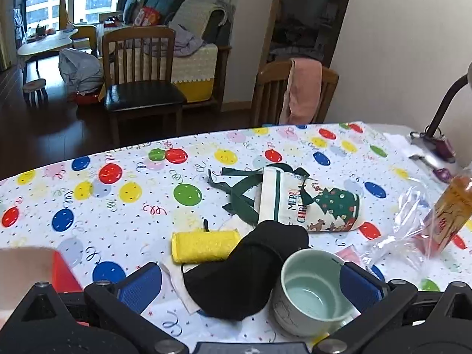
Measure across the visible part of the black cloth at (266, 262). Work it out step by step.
Physical size ≈ 15.1 cm
Opposite edges: (199, 306), (308, 235)
Apparent size = √((308 - 199)² + (306 - 235)²) = 130 px
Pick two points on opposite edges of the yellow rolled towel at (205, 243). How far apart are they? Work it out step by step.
Physical size ≈ 3.8 cm
Opposite edges: (205, 231), (206, 261)
Apparent size = √((206 - 205)² + (261 - 231)²) = 30 px
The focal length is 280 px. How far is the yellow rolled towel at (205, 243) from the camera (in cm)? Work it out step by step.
Depth = focal length · physical size / apparent size = 280 · 3.8 / 30 = 35.5 cm
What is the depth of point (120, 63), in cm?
138.3
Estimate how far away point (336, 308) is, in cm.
29.0
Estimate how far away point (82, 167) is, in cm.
42.2
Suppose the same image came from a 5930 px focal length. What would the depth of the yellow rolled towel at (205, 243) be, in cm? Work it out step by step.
Depth = focal length · physical size / apparent size = 5930 · 3.8 / 30 = 751.1 cm
